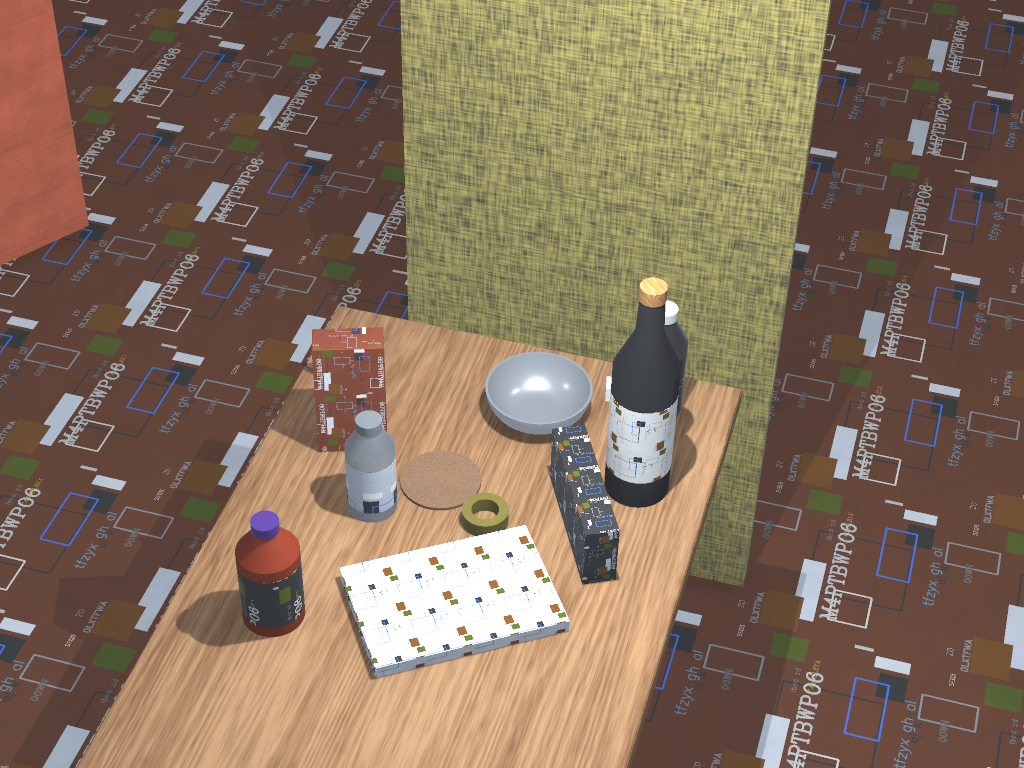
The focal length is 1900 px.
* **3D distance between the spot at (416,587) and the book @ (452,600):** 0.04 metres
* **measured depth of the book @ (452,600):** 2.08 metres
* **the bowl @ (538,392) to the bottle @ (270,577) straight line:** 0.49 metres
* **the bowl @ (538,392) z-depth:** 2.35 metres
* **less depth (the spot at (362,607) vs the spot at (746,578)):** the spot at (362,607)
